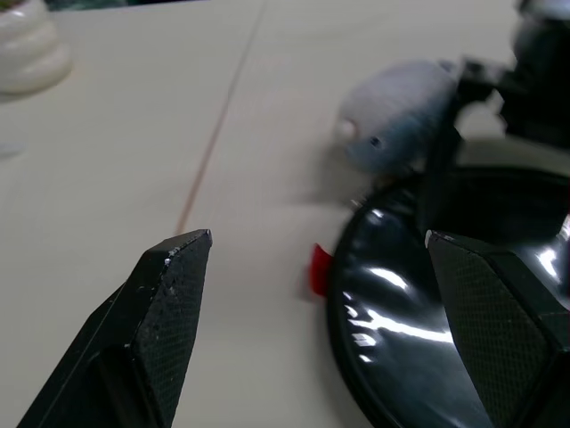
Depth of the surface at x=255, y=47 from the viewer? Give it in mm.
373 mm.

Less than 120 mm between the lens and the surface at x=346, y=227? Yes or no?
No.

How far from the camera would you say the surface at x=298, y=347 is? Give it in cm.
16 cm.

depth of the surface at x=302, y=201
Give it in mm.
218 mm.

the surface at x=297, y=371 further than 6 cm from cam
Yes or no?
Yes.

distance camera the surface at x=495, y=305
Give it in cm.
7 cm.

